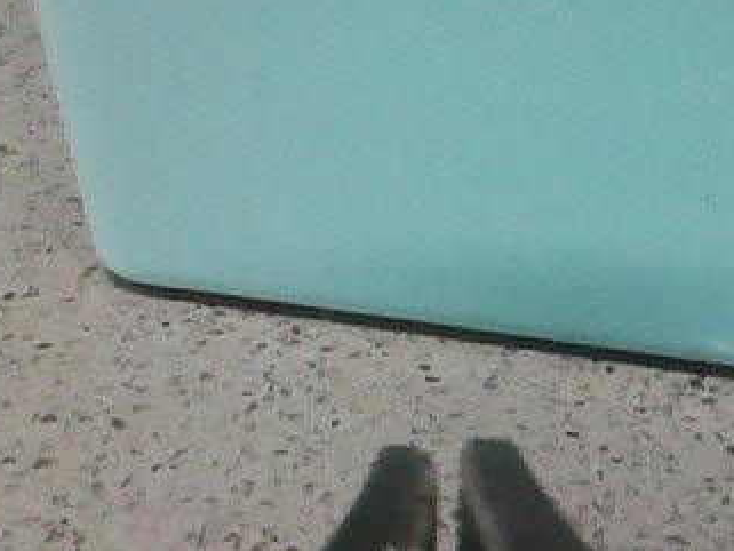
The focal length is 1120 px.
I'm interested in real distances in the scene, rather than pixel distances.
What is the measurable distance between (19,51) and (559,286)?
0.568 ft

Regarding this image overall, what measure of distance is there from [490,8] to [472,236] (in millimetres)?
43

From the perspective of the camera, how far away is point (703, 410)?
0.198 metres

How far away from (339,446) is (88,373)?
0.047 meters

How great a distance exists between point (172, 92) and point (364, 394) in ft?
0.199

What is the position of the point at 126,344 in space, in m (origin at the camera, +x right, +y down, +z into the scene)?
(-0.043, 0.012, 0.208)

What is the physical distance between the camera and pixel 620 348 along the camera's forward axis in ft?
0.668

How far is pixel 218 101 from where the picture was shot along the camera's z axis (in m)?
0.184

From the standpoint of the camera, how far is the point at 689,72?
16.4 cm

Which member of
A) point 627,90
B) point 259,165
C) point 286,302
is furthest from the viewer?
point 286,302

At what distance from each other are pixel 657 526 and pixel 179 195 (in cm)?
9.7

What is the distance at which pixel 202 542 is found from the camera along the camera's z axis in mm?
172

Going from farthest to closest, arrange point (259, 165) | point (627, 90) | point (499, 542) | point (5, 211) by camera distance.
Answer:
point (5, 211) → point (259, 165) → point (627, 90) → point (499, 542)

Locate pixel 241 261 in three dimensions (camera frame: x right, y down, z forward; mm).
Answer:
(-23, -3, 206)

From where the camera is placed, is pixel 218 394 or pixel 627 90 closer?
pixel 627 90

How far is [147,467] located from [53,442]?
0.017 meters

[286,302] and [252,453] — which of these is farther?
[286,302]

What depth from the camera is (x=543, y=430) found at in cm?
19.2

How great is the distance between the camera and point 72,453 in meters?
0.186

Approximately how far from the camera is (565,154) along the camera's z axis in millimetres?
177

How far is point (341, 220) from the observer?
19.5 cm

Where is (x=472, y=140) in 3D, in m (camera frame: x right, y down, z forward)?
(0.017, -0.022, 0.179)

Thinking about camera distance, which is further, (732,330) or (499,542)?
(732,330)
